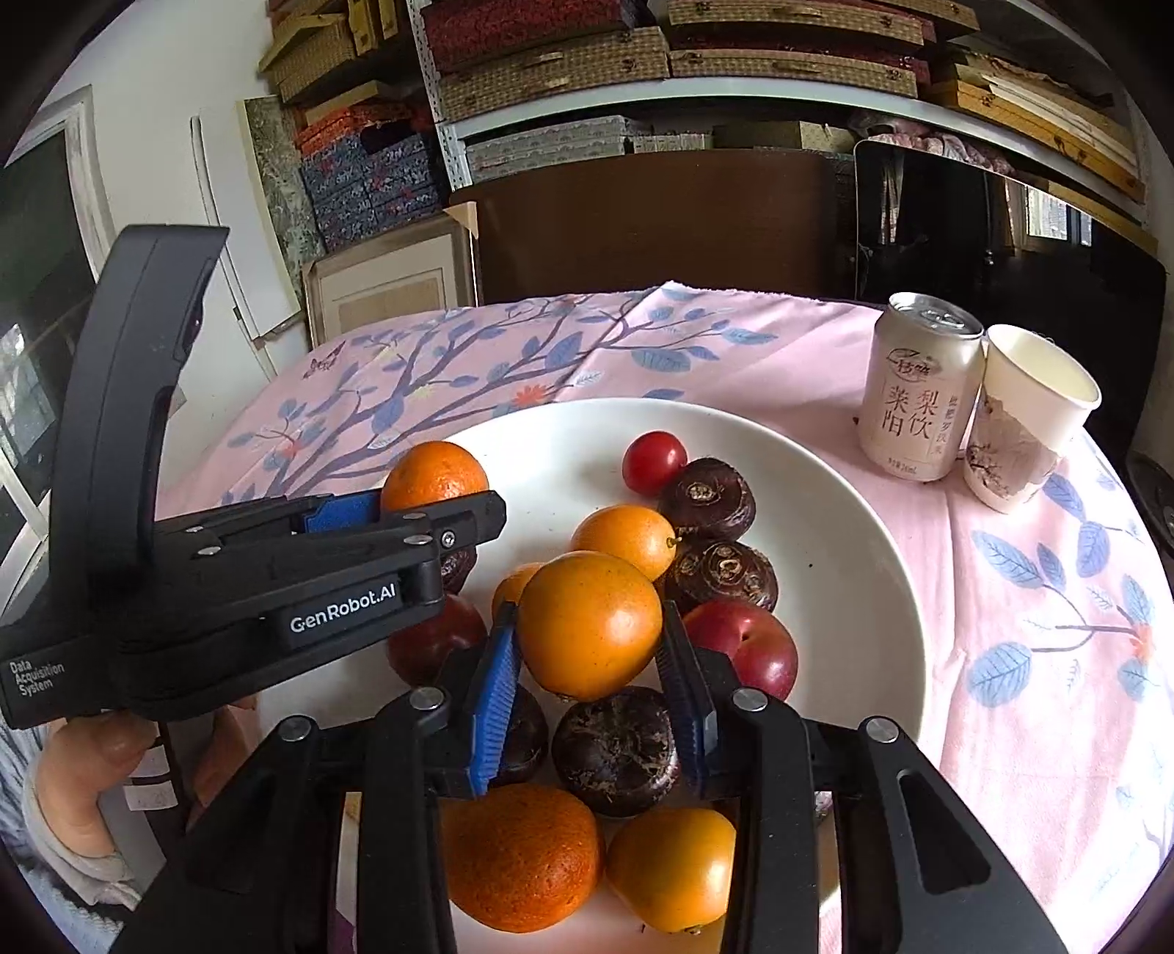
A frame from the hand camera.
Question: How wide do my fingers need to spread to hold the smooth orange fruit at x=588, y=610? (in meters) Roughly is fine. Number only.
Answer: 0.03

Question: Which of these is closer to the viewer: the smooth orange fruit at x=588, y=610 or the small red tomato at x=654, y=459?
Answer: smooth orange fruit

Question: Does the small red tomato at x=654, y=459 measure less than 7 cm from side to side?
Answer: yes

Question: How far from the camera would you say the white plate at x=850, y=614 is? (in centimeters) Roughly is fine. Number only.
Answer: 15

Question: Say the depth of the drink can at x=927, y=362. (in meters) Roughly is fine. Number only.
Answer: 0.16

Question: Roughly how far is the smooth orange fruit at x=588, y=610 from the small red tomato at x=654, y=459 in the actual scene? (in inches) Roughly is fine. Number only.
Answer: 5

